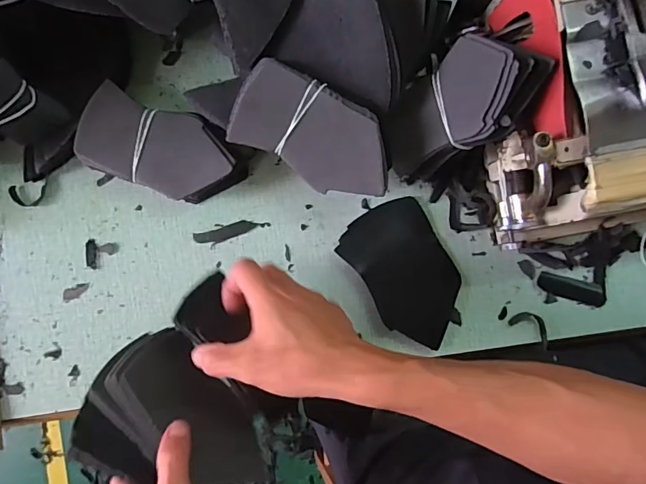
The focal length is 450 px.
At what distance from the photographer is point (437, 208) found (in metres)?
0.464

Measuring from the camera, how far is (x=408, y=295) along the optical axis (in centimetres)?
44.9

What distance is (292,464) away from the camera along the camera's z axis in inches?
45.88

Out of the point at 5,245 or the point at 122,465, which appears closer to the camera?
the point at 122,465

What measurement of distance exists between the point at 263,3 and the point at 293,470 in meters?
1.122

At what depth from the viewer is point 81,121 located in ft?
1.346

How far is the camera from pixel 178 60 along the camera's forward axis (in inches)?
18.12

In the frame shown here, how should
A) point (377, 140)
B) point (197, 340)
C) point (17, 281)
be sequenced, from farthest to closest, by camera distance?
point (17, 281), point (377, 140), point (197, 340)

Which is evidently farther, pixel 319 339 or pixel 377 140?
pixel 377 140

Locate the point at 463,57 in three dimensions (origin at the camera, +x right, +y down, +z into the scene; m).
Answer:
(0.116, -0.152, 0.368)

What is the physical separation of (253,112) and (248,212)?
10.9 centimetres

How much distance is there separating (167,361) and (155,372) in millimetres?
13

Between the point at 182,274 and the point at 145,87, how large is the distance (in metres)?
0.192

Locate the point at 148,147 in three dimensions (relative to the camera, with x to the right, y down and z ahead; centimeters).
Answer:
(-16.1, -8.8, 41.5)

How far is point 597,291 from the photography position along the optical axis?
1.506 ft

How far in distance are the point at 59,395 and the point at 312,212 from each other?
30.6 centimetres

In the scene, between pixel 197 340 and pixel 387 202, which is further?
pixel 387 202

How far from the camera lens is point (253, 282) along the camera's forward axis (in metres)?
0.341

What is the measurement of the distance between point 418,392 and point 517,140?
0.232 m

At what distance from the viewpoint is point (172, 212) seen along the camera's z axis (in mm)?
453

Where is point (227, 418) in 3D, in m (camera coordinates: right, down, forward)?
(-0.083, 0.153, 0.390)

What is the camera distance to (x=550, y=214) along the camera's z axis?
1.285 ft

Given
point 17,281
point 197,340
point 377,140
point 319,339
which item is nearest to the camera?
point 319,339
